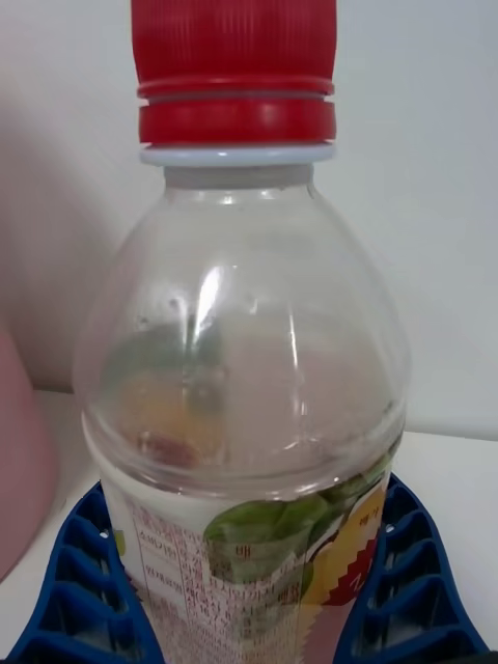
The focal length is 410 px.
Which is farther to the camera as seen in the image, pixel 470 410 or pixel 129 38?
pixel 470 410

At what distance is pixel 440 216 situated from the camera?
0.18 metres

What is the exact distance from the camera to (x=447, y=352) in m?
0.23

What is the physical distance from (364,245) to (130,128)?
0.12m

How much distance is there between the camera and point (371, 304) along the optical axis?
0.679ft

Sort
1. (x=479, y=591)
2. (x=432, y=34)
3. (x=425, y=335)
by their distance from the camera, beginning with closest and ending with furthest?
(x=432, y=34), (x=479, y=591), (x=425, y=335)

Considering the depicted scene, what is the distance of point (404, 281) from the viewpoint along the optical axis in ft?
0.68

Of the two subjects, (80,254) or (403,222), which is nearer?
(403,222)

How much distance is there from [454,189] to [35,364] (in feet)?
0.88

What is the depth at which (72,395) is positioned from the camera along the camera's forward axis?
0.922ft

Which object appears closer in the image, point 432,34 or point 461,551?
point 432,34

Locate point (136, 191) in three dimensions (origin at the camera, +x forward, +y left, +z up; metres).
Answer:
(0.195, 0.052, 0.069)

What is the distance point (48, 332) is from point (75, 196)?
96 mm

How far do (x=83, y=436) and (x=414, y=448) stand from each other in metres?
0.20

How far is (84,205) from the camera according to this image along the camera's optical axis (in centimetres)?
20.2

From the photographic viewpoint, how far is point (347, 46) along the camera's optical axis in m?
0.15

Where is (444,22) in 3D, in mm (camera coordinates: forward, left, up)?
(144, -72, 112)

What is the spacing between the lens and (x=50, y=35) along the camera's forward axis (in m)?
0.16

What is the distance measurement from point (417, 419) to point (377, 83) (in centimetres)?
19.2

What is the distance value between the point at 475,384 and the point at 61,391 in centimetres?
26.9

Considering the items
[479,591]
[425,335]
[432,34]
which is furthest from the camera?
[425,335]

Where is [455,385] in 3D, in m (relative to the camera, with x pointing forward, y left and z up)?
(0.240, -0.125, -0.030)

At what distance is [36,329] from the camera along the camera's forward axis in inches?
10.08
